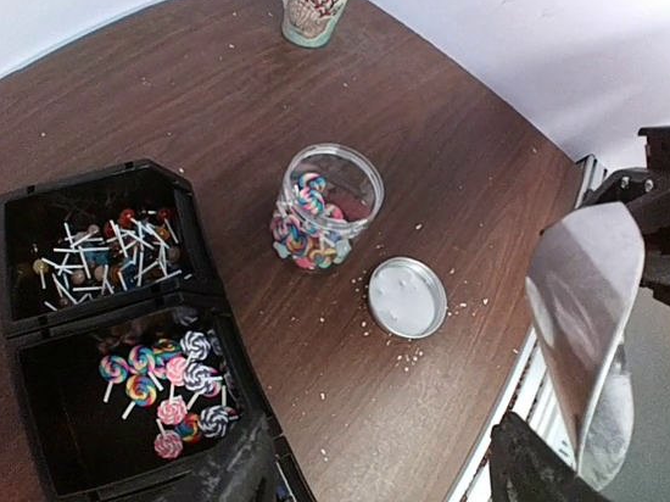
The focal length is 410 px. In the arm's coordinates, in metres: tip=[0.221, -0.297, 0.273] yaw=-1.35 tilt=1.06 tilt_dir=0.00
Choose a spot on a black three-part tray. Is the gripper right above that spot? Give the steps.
Black three-part tray: pixel (91, 453)
Spot straight below the gripper: (268, 450)
Gap right in the picture ≈ -0.146 m
Gap up in the picture ≈ -0.032 m
Picture right, in the arm's axes = (cos(yaw), sin(yaw)) = (cos(-1.35), sin(-1.35)) = (0.219, -0.976)
Picture up, in the arm's axes = (-sin(yaw), cos(yaw)) = (0.976, 0.219)
Move = gap right × picture right + gap up × picture up = -0.146 × (0.219, -0.976) + (-0.032) × (0.976, 0.219) = (-0.063, 0.135) m
Target = tip + move = (0.221, -0.297) + (-0.063, 0.135) = (0.158, -0.162) m
Distance to move = √((-0.063)² + 0.135²) = 0.149 m
Lined up (within 0.02 m)? 0.149 ≥ 0.02, so no
